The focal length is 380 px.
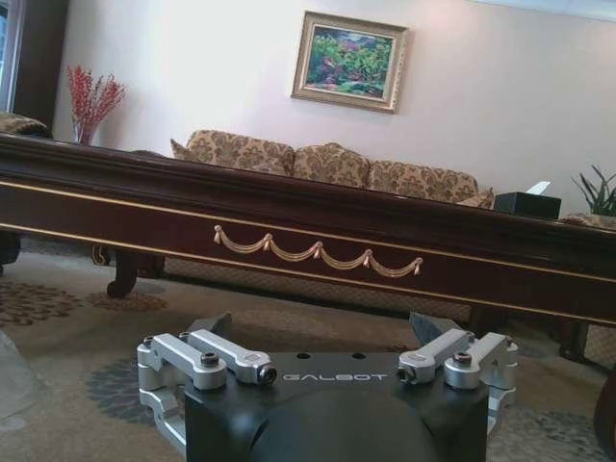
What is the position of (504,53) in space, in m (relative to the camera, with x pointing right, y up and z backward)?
(1.536, 1.370, -2.845)

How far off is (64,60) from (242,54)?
137.8 cm

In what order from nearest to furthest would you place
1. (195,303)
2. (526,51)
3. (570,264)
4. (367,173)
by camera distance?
(570,264), (195,303), (367,173), (526,51)

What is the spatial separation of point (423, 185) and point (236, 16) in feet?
6.254

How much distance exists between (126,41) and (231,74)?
0.851 metres

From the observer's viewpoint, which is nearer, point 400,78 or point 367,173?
point 367,173

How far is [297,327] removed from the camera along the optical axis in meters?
1.531

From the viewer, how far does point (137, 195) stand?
0.816 meters

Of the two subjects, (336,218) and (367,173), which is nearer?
(336,218)

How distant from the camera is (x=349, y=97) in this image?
9.396 feet

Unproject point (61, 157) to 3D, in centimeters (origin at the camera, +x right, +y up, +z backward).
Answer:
(-51.5, 16.2, -79.8)

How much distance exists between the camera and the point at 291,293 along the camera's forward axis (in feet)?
6.513

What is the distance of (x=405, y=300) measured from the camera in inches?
75.88

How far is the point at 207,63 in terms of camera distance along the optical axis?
2.881 metres

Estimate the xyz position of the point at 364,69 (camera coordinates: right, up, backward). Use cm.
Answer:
(46.5, 124.2, -285.5)

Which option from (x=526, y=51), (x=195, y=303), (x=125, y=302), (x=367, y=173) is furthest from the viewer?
(x=526, y=51)

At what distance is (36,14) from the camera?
257.5 centimetres

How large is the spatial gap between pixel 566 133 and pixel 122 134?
3402 millimetres

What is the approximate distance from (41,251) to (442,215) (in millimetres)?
2301

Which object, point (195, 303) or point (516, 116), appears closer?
point (195, 303)

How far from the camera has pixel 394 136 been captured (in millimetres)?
2876

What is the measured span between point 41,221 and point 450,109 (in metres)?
2.809

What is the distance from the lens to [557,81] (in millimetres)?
2842
